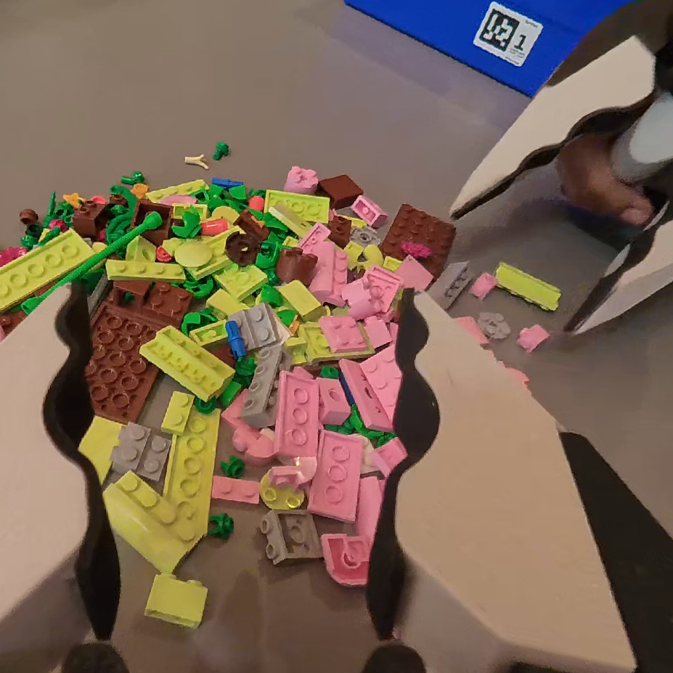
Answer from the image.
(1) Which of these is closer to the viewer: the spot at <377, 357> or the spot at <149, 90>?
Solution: Between the spot at <377, 357> and the spot at <149, 90>, the one closer to the camera is the spot at <377, 357>.
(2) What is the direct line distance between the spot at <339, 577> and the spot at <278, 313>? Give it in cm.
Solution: distance from the spot at <339, 577> to the spot at <278, 313> is roughly 10.1 centimetres
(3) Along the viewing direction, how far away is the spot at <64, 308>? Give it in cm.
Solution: The image puts the spot at <64, 308> at a depth of 11.2 centimetres.
